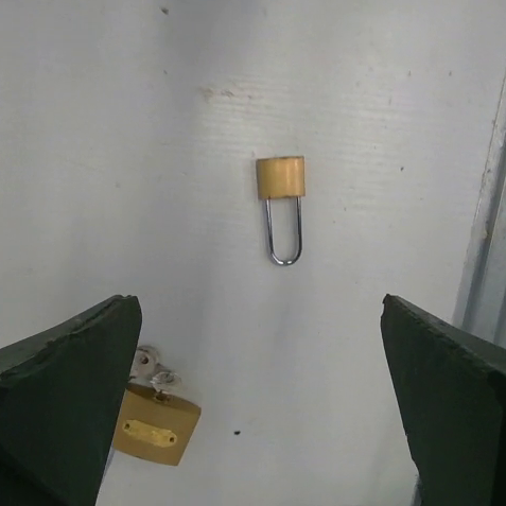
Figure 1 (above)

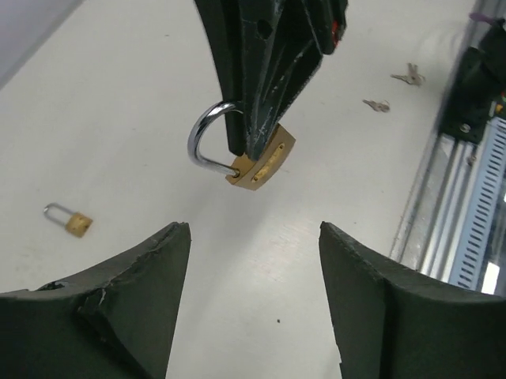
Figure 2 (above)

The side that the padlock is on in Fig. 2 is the left.
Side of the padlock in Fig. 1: left.
